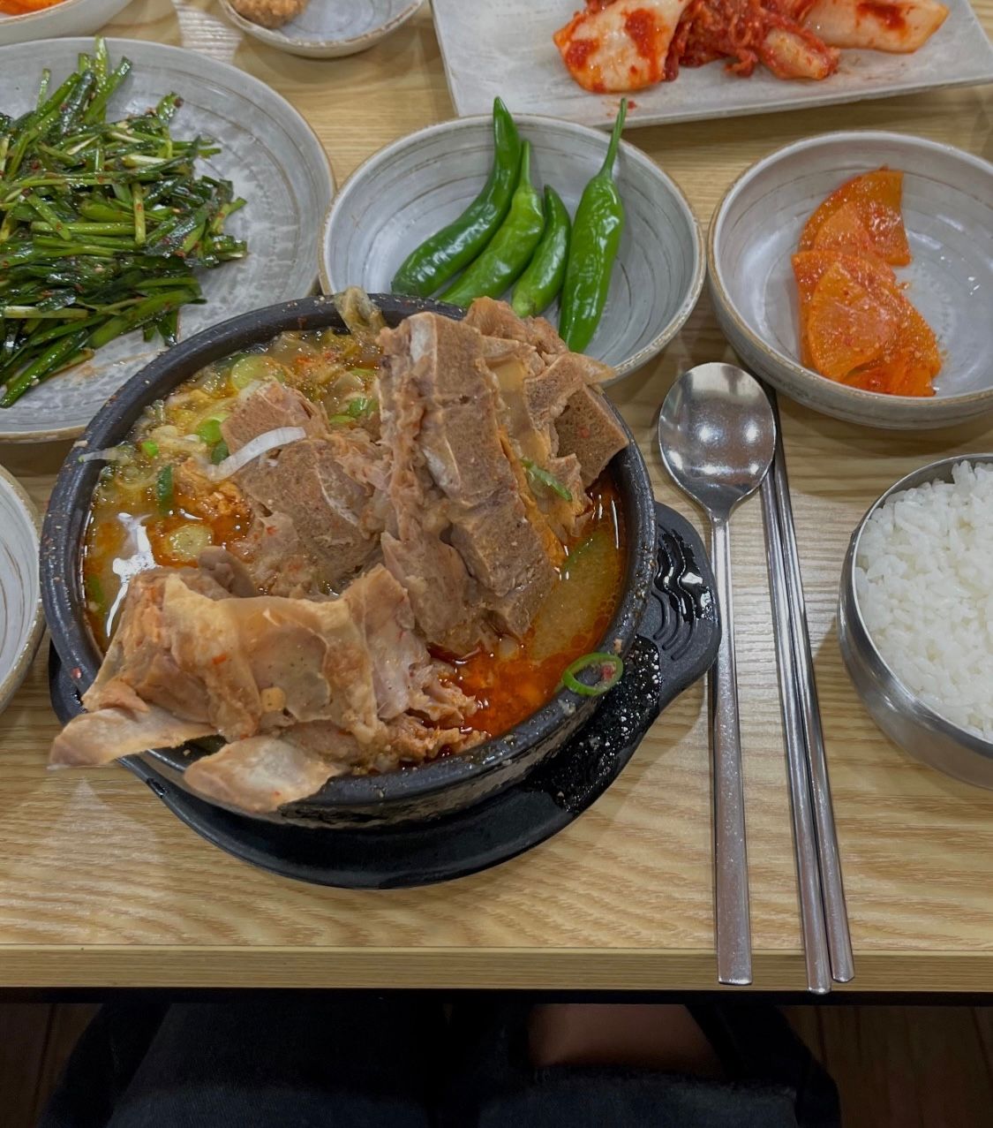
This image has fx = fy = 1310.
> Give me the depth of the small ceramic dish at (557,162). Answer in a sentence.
The depth of the small ceramic dish at (557,162) is 0.520 m.
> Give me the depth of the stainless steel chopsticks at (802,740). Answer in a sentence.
The depth of the stainless steel chopsticks at (802,740) is 0.402 m.
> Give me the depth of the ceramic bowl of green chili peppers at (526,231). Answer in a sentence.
The depth of the ceramic bowl of green chili peppers at (526,231) is 0.504 m.
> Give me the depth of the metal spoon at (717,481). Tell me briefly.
The depth of the metal spoon at (717,481) is 0.445 m.
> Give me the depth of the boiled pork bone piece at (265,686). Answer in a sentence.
The depth of the boiled pork bone piece at (265,686) is 0.312 m.
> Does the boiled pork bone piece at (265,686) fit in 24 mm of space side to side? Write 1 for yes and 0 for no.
0
